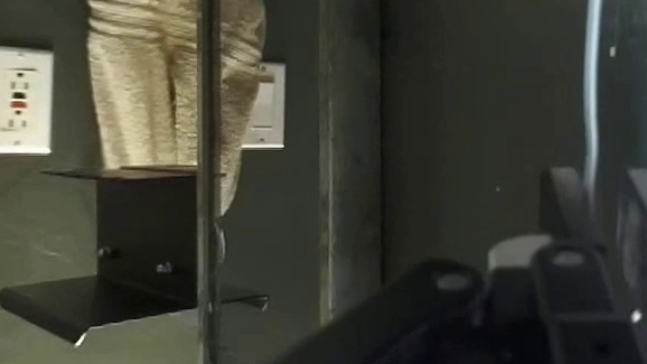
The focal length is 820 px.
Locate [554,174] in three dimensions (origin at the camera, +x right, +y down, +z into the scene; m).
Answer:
(0.046, -0.001, 0.158)

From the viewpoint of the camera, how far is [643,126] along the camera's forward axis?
0.228m

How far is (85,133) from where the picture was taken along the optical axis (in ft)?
3.541

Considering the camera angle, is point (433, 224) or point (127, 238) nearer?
point (433, 224)

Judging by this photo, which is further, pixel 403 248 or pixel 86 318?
pixel 86 318

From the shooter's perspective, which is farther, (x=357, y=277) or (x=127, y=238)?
(x=127, y=238)

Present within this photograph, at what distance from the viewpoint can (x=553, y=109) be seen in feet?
0.819

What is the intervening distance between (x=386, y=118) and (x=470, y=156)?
0.161ft

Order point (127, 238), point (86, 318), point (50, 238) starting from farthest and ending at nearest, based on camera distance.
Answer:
point (50, 238)
point (127, 238)
point (86, 318)

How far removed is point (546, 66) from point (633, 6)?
35 millimetres

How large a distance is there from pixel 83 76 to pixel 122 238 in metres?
0.621

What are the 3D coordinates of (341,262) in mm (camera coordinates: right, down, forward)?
(8, 31, 322)

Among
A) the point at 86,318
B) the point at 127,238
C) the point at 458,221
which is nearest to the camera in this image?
the point at 458,221

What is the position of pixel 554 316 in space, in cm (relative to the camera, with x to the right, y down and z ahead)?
(2.9, 1.7, 10.2)

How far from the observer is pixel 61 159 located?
3.512 feet

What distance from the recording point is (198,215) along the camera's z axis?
0.398m

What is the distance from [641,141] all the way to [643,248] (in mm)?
92

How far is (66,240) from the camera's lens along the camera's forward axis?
3.554 feet

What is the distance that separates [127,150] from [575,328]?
3.177 ft

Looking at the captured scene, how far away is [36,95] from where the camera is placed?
1045mm

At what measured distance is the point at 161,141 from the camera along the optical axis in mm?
1045

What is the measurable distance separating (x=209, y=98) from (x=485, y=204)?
0.161m

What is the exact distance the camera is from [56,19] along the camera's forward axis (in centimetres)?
104.2
